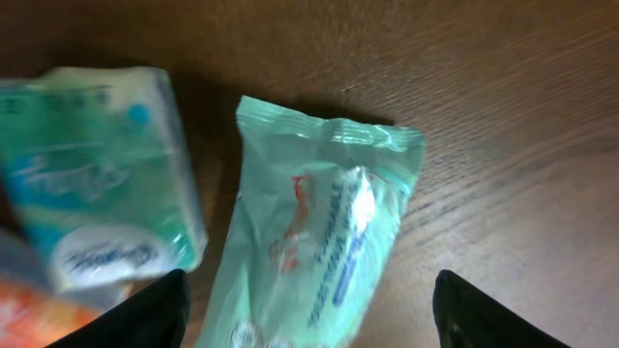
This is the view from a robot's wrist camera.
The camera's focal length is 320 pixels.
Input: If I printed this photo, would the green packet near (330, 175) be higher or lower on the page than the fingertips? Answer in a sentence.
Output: The green packet near (330, 175) is higher in the photo.
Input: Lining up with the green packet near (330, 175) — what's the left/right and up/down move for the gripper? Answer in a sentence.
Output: Relative to where the gripper currently aims, the green packet near (330, 175) lies 0.3 inches right and 1.1 inches up.
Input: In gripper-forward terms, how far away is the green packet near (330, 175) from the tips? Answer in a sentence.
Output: Depth-wise, along the approach, the green packet near (330, 175) lies in front of the fingers by 0.8 inches.
